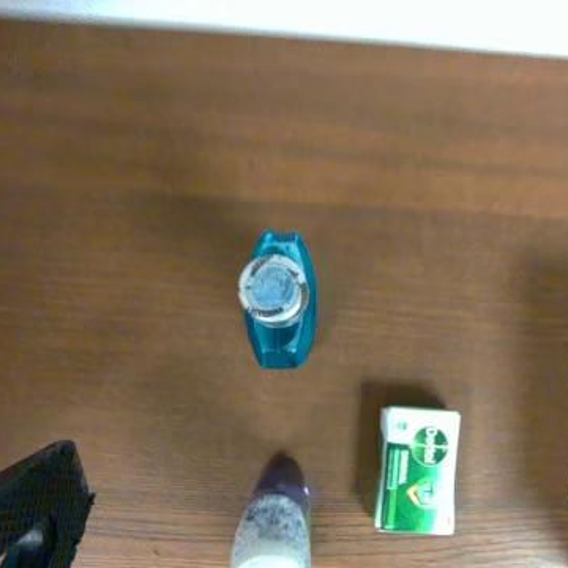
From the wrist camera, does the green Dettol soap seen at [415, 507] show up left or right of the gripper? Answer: Right.
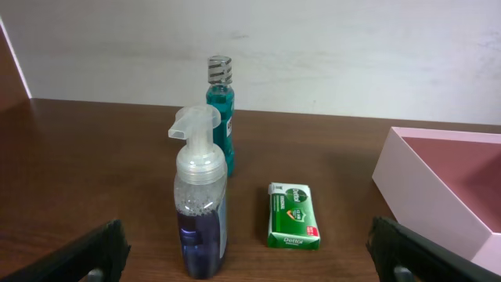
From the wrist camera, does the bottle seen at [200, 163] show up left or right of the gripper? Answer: Left.
